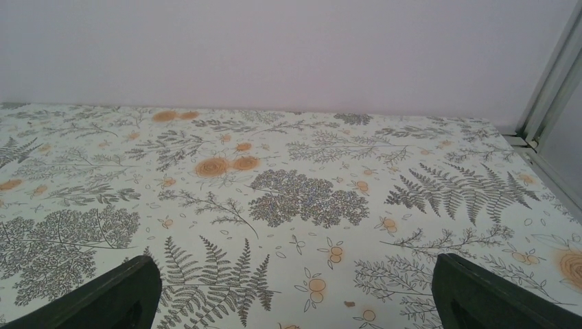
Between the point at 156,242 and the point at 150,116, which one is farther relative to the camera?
the point at 150,116

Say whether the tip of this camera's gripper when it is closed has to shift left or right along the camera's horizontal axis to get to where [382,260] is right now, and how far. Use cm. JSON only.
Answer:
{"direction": "right", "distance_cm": 7.3}

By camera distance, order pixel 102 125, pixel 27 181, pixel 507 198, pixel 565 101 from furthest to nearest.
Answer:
pixel 102 125, pixel 565 101, pixel 27 181, pixel 507 198

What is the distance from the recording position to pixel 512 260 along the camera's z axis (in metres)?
0.240

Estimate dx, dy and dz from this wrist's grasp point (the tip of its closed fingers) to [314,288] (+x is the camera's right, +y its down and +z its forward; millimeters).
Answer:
(15, 59, 130)

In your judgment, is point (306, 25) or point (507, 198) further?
point (306, 25)

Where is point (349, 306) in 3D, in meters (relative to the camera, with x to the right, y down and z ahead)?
(0.042, 0.101, 0.213)

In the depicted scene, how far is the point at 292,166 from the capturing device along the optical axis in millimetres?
355

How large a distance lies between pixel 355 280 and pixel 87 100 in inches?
21.51

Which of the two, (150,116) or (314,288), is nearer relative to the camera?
(314,288)

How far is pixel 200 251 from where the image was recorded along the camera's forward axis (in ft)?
0.842

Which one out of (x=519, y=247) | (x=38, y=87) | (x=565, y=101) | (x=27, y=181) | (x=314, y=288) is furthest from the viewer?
(x=38, y=87)

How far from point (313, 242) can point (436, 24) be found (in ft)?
1.078

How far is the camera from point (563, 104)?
1.272 feet

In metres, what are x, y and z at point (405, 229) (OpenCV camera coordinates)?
(0.105, 0.057, 0.270)

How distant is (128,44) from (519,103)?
1.960ft

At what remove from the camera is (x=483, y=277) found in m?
0.074

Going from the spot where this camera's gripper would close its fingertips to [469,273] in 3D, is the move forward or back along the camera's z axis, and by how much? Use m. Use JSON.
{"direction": "back", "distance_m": 0.017}

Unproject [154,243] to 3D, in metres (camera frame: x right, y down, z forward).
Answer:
(-0.124, 0.069, 0.265)

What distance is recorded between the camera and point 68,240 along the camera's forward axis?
26.9 cm

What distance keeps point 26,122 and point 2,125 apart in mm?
31

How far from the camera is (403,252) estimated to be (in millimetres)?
250

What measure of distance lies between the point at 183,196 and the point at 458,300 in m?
0.286

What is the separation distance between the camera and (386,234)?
0.872 ft

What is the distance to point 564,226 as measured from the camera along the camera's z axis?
0.876ft

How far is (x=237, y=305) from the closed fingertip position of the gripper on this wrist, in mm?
145

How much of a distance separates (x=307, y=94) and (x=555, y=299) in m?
0.368
